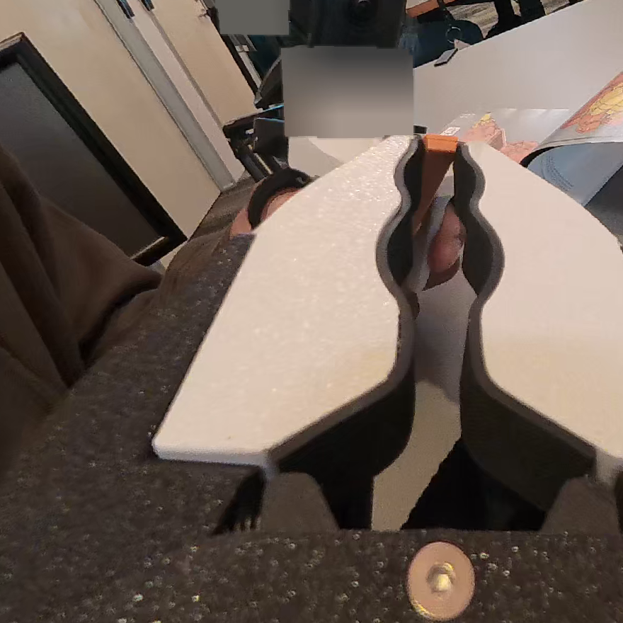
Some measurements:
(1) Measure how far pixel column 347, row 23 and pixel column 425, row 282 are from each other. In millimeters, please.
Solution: ~140 mm
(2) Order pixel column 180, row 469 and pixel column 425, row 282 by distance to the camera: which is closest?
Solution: Pixel column 180, row 469
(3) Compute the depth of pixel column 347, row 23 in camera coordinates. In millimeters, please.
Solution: ~261 mm
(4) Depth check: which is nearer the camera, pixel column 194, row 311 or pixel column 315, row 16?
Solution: Pixel column 194, row 311
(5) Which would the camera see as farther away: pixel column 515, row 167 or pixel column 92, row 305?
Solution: Pixel column 92, row 305
